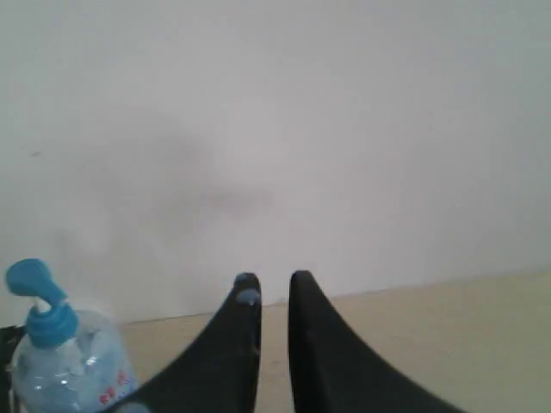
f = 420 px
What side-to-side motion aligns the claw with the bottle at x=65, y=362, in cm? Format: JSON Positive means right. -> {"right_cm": -15}
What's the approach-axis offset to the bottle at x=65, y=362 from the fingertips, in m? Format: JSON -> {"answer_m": 0.15}
